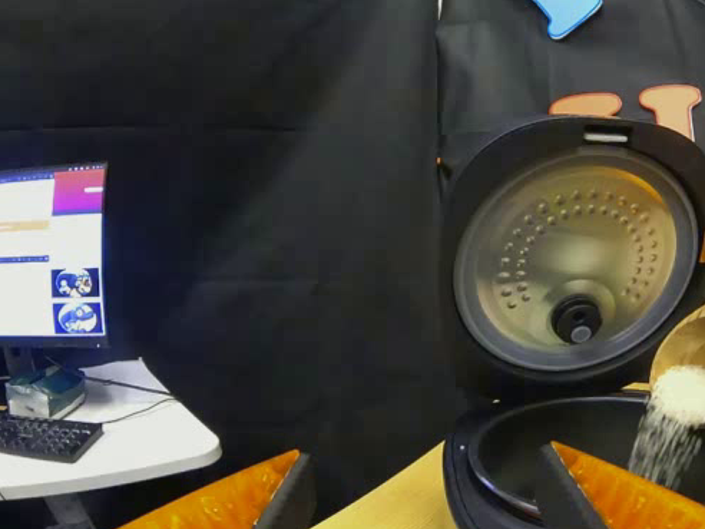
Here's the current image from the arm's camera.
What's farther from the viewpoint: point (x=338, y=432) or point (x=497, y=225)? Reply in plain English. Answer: My answer is point (x=338, y=432).
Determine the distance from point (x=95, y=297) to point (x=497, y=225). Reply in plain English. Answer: 21.9 inches or so.
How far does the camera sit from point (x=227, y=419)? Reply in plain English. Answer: 35.7 inches or so.
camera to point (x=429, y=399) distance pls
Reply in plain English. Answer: About 41.0 inches from the camera.
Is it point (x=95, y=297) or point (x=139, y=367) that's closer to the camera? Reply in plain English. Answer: Point (x=95, y=297) is closer.
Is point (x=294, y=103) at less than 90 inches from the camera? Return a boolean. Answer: True
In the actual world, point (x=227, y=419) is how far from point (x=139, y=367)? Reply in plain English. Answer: roughly 8.7 inches
